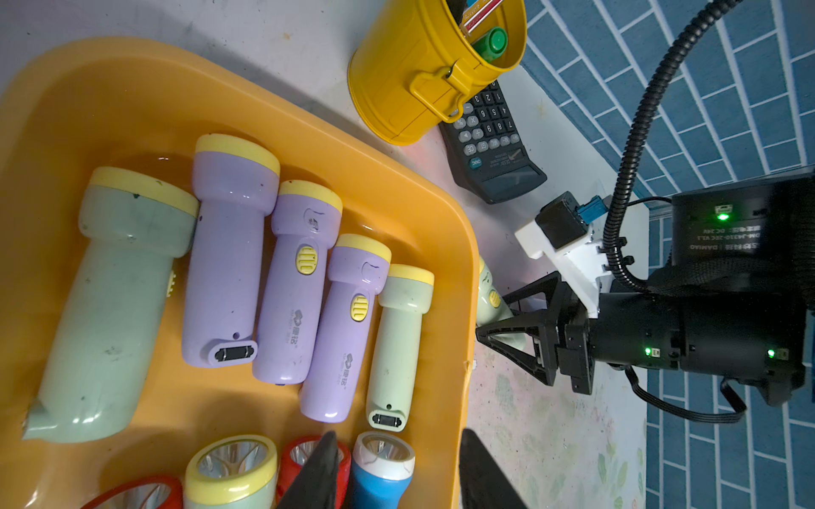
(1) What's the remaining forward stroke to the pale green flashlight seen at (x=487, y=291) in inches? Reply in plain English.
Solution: The approach depth from the fingertips to the pale green flashlight seen at (x=487, y=291) is about 7.0 inches.
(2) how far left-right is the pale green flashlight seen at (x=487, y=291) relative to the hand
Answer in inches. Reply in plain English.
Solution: Measured sideways from the fingers, the position of the pale green flashlight seen at (x=487, y=291) is 3.4 inches right.
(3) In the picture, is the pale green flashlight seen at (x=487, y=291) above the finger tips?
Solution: Yes.
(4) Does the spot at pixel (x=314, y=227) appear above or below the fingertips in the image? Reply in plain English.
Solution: The spot at pixel (x=314, y=227) appears above the fingertips in the image.
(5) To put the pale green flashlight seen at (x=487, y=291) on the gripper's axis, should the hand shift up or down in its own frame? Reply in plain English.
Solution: For pointing at the pale green flashlight seen at (x=487, y=291), the required vertical shift in the tool frame is down.
